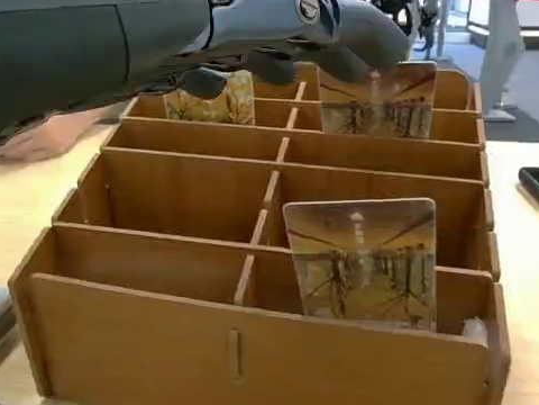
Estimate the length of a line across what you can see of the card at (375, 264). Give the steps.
Real span ≈ 5.1 cm
Opposite edges: (293, 264), (435, 264)
Span in pixels = 435 - 293 = 142 px
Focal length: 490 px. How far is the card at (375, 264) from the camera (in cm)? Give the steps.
Depth = focal length * real span / span in pixels = 490 * 5.1 / 142 = 17.6 cm
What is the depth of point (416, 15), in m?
2.182
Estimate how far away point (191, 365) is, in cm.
19.8
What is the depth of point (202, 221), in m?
0.254
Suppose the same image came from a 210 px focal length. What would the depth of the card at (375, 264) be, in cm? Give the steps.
Depth = focal length * real span / span in pixels = 210 * 5.1 / 142 = 7.5 cm
